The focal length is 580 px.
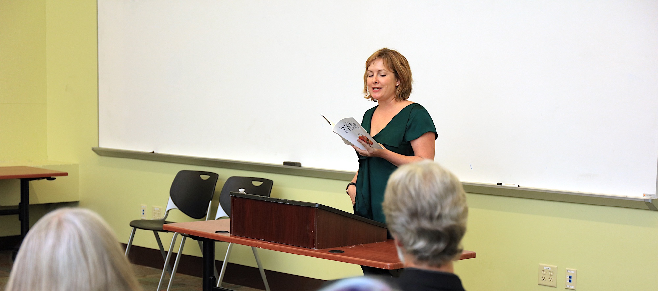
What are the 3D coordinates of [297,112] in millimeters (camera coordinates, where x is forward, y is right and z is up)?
(4062, -221, 232)

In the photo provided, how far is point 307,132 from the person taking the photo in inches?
158

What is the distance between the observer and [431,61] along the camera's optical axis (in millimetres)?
3453

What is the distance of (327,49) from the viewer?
153 inches

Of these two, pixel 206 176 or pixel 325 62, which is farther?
pixel 206 176

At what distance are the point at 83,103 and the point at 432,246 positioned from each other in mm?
4969

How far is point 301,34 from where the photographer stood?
4.02 metres

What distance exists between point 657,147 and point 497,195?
32.5 inches

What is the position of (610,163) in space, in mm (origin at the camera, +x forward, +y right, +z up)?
(2900, 1417, -91)

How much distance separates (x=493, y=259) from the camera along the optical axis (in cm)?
326

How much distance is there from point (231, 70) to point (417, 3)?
160cm

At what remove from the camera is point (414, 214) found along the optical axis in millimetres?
1263

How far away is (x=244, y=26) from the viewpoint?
14.2 ft

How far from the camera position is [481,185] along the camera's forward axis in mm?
3264

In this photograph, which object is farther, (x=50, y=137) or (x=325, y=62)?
(x=50, y=137)

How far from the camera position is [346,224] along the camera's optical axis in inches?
90.3

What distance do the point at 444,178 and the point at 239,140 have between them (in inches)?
128

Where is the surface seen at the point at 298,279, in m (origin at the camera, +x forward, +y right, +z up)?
(4.11, -0.22, -0.96)

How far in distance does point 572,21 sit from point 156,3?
336 cm

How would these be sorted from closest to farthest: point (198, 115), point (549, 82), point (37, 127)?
point (549, 82), point (198, 115), point (37, 127)

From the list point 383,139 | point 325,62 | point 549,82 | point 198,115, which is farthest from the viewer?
point 198,115

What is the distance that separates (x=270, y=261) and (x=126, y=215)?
1731mm

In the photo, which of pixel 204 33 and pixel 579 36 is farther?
pixel 204 33
